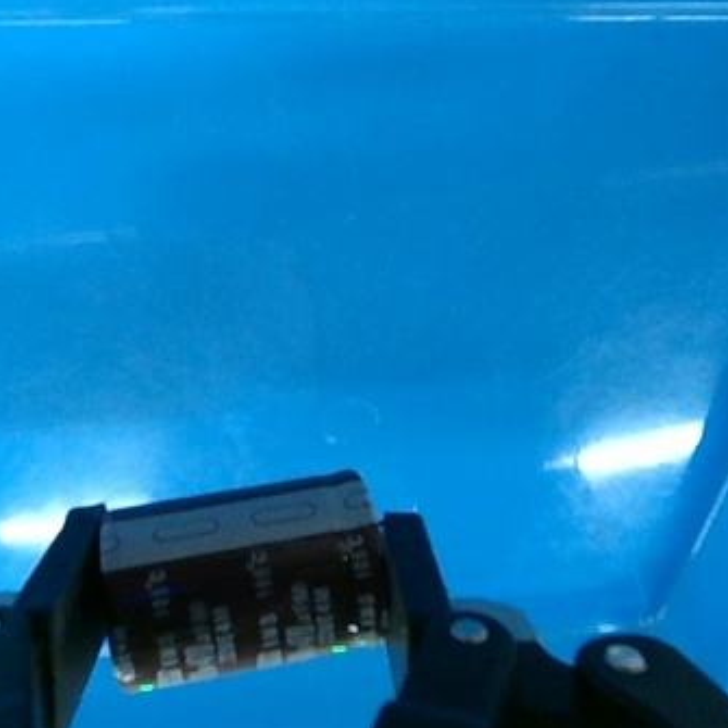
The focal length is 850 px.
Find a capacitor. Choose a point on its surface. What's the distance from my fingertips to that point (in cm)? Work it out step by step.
Where the fingertips would meet: pixel (245, 582), depth ≈ 16.4 cm
Capacitor: pixel (255, 579), depth ≈ 13.7 cm
Ahead = object depth − fingertip depth = 13.7 − 16.4 = -2.7 cm
Right of the fingertips ≈ 0.3 cm
Down from the fingertips ≈ -1.1 cm
Straight-line distance = √(ahead² + right² + down²) = √((-2.7)² + 0.3² + (-1.1)²) = 2.9 cm
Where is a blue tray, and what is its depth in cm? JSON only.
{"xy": [574, 231], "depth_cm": 19.3}
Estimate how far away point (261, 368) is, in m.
0.211
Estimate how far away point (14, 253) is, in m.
0.186
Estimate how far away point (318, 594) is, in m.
0.138
